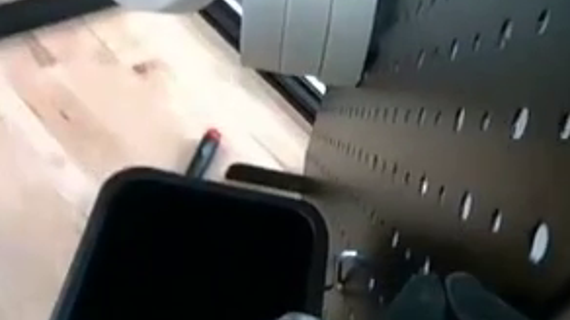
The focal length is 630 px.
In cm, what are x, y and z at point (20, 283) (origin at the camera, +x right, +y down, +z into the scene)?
(-16.9, 8.1, 43.7)

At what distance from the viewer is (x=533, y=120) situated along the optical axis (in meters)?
0.114

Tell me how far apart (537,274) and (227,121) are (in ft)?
1.535

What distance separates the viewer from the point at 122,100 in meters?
0.555

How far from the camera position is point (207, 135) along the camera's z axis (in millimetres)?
533

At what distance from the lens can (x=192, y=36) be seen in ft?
2.039

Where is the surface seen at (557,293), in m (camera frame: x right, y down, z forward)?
(0.043, 0.021, 0.093)

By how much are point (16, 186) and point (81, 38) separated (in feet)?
0.547

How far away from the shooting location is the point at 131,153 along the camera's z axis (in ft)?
1.707

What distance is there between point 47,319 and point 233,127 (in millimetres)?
213

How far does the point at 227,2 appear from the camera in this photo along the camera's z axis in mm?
641

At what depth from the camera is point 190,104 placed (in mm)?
564

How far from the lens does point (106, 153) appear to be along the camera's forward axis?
51.7cm

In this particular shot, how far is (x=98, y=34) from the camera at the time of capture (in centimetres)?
60.2

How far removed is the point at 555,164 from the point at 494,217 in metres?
0.023

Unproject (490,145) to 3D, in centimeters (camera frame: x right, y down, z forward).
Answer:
(4.4, -0.3, 13.1)

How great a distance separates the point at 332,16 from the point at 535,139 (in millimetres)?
168
